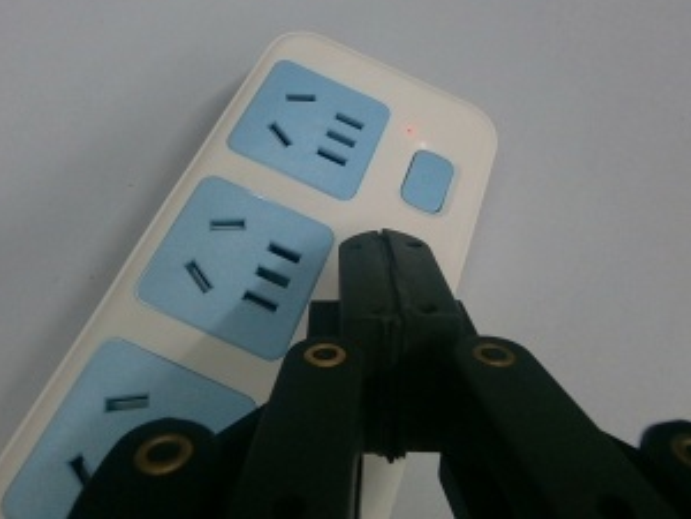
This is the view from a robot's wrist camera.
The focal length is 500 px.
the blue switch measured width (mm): 12
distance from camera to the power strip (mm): 128
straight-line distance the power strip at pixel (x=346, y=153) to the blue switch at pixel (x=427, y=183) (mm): 22
